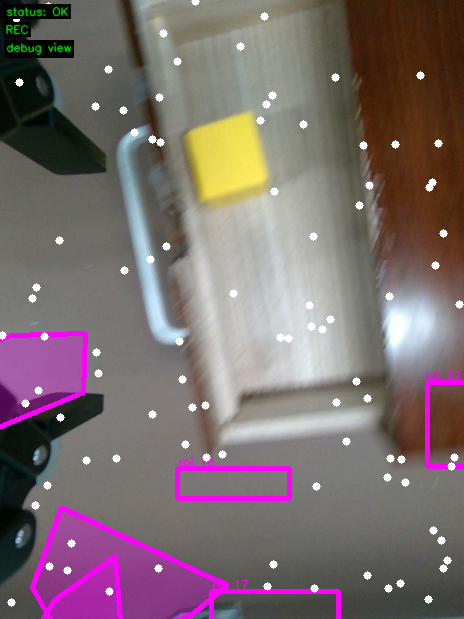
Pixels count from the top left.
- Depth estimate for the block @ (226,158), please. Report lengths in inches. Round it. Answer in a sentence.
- The block @ (226,158) has a depth from the camera of 11 inches.
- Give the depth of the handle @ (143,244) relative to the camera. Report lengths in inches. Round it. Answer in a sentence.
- The handle @ (143,244) sits 12 inches from the camera.
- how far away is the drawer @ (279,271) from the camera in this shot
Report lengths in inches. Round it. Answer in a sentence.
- The depth of the drawer @ (279,271) is 13 inches.
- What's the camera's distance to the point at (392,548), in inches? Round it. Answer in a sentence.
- From the look of it, the point at (392,548) is 19 inches from the camera.
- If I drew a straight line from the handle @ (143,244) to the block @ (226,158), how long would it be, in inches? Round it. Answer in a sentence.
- The actual distance between the handle @ (143,244) and the block @ (226,158) is close to 4 inches.
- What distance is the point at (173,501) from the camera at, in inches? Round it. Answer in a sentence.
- From the viewpoint of this photo, the point at (173,501) is 19 inches away.
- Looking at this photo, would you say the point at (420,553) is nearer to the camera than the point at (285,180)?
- no
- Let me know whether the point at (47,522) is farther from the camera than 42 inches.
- no
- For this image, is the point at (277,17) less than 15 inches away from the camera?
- yes
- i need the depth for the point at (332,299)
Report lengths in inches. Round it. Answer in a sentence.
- From the lens, the point at (332,299) is about 13 inches away.
